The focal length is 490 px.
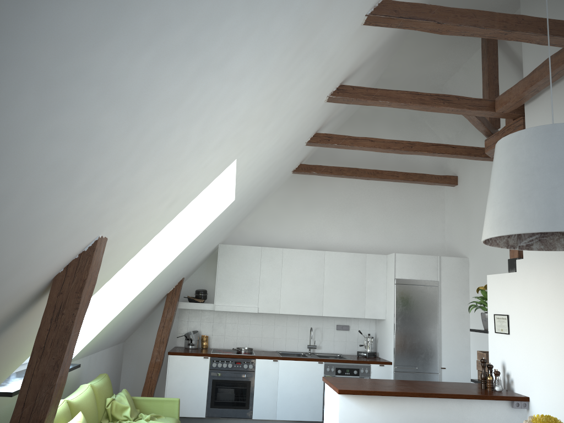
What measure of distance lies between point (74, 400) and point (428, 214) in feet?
18.8

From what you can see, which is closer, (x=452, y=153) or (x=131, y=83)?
(x=131, y=83)

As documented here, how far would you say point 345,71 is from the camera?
4.27 m

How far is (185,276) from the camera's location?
6673mm

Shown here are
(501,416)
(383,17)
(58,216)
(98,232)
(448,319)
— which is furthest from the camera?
(448,319)

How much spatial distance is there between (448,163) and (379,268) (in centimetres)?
215

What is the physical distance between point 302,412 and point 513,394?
9.15 feet

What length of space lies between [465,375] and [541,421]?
4.66m

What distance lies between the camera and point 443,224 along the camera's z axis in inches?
302

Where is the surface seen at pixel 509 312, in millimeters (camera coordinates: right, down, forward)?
(2148, 950, 4617)

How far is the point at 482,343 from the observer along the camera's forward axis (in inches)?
248

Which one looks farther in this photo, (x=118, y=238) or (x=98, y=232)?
(x=118, y=238)

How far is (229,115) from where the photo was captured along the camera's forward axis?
2547 mm

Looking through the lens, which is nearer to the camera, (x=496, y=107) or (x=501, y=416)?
(x=501, y=416)

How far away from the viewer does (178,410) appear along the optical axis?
16.0 feet

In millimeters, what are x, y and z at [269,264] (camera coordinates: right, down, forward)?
(-173, 741, 6806)

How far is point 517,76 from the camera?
5.78m

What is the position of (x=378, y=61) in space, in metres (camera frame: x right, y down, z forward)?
(1.08, -1.68, 5.46)

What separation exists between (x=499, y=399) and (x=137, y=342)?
475 cm

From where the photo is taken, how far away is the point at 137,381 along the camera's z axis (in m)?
6.79

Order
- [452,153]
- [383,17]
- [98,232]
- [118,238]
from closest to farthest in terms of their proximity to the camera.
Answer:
[98,232]
[118,238]
[383,17]
[452,153]

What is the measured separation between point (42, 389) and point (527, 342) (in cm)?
388

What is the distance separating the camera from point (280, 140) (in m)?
4.33
